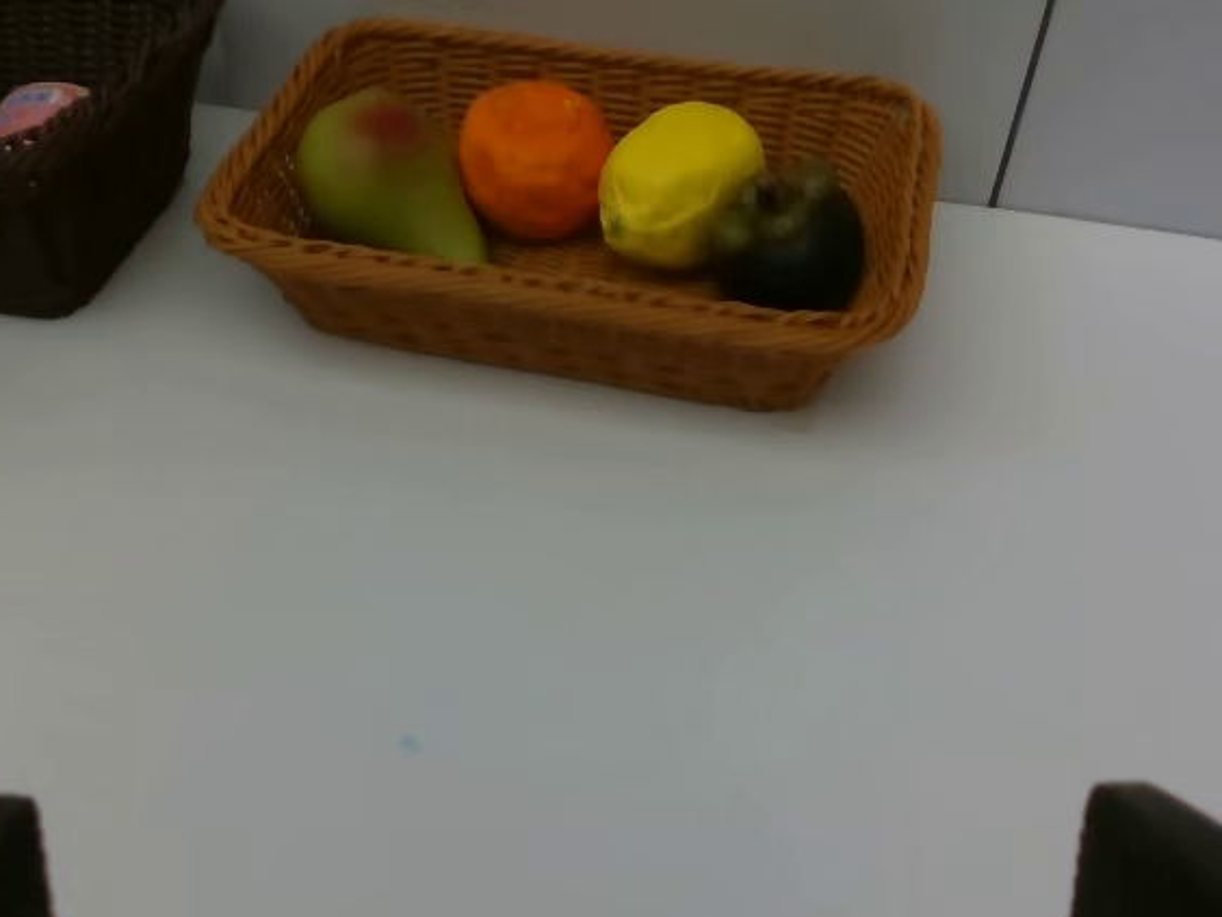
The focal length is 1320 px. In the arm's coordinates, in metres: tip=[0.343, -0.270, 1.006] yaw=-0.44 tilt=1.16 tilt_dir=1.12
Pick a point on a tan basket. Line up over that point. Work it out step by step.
Tan basket: pixel (568, 311)
Going straight down, the gripper lands: below the image
Gap right in the image ≈ 0.028 m
Gap up in the image ≈ 0.342 m
Image right, in the arm's axes = (cos(yaw), sin(yaw)) = (cos(-0.44), sin(-0.44)) = (0.905, -0.426)
Image up, in the arm's axes = (-sin(yaw), cos(yaw)) = (0.426, 0.905)
Move = gap right × image right + gap up × image up = 0.028 × (0.905, -0.426) + 0.342 × (0.426, 0.905) = (0.171, 0.298) m
Target = tip + move = (0.343, -0.270) + (0.171, 0.298) = (0.514, 0.028) m
Distance to move = √(0.171² + 0.298²) = 0.344 m
Lined up to begin with (within 0.02 m)? 0.344 ≥ 0.02, so no
